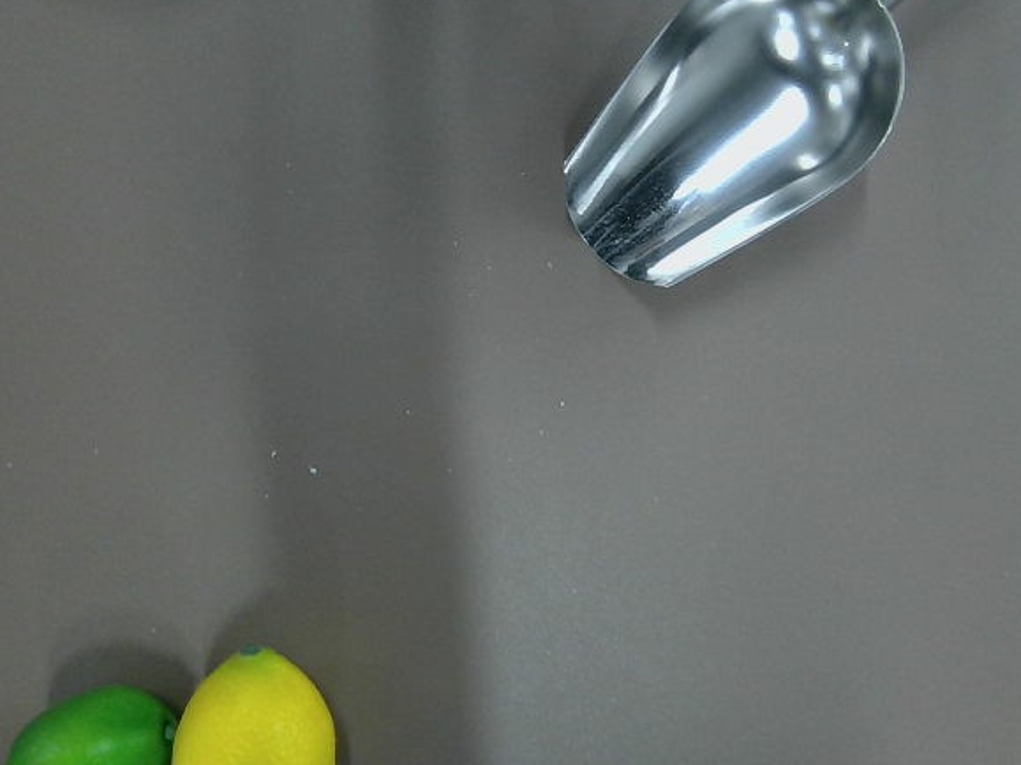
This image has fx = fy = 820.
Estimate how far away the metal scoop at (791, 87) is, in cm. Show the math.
Actual span: about 9.6 cm
Opposite edges: (688, 4), (874, 153)
Span in pixels = sqrt((874 - 688)^2 + (153 - 4)^2) = 238 px
Distance from the camera = focal length * actual span / span in pixels = 820 * 9.6 / 238 = 33.1 cm
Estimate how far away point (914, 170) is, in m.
0.366
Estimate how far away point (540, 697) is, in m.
0.382
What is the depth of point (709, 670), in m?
0.380
